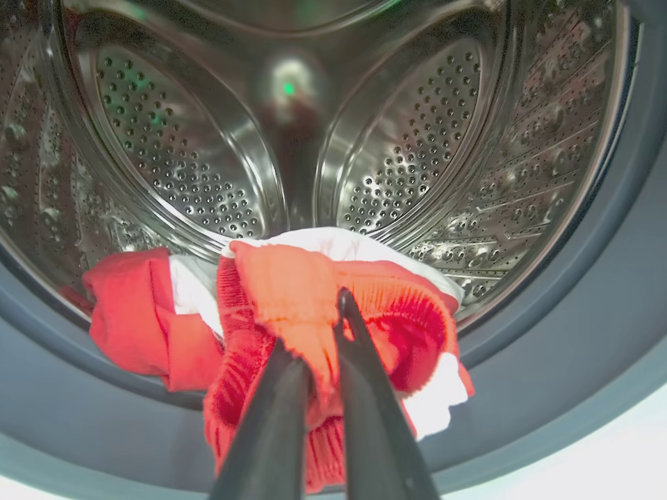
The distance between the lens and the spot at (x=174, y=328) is 0.19 m.
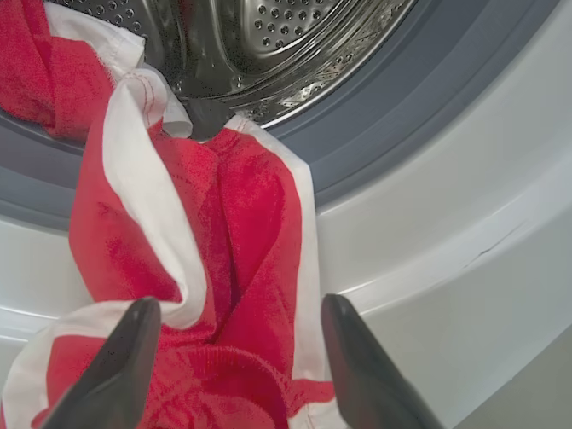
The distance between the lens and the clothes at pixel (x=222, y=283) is 0.17 m.
